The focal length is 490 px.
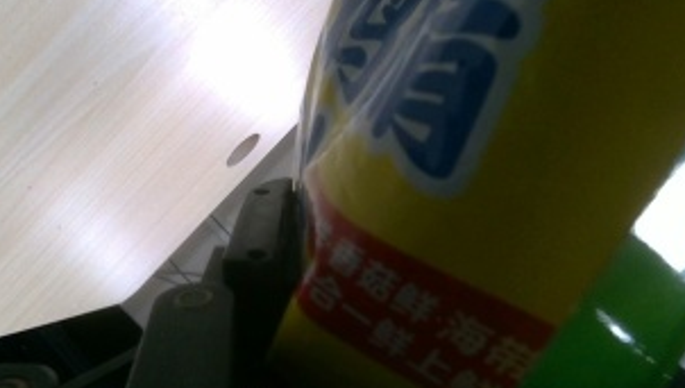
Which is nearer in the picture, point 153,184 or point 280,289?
point 280,289

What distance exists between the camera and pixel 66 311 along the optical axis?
0.397 meters

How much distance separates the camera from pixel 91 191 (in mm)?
299

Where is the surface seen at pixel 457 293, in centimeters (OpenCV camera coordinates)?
(1.3, 1.1, 5.7)

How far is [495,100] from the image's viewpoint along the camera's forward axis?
53 millimetres

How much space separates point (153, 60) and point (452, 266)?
0.238 metres

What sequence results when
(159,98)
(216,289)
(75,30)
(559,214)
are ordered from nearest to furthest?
(559,214)
(216,289)
(75,30)
(159,98)

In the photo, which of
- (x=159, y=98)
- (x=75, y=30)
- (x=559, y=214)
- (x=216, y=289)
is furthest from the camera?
(x=159, y=98)

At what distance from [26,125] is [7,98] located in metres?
0.022

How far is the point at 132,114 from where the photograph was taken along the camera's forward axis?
0.273 m

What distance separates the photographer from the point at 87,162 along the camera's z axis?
27.5 centimetres

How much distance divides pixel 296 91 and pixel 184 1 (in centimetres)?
19.1

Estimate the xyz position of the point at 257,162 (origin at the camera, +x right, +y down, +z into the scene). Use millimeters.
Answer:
(-85, -32, 487)

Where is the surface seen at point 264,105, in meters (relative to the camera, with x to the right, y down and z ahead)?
(-0.063, -0.071, 0.393)

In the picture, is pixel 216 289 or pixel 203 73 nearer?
pixel 216 289

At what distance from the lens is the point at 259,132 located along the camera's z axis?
16.98 inches

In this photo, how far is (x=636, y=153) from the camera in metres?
0.051

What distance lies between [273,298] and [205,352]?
0.021 m

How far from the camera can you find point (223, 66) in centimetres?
30.8

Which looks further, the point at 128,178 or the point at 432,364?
the point at 128,178

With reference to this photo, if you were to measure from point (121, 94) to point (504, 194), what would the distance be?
9.63 inches

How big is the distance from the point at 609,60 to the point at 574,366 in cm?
3.4

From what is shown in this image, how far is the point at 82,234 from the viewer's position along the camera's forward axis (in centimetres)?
33.0
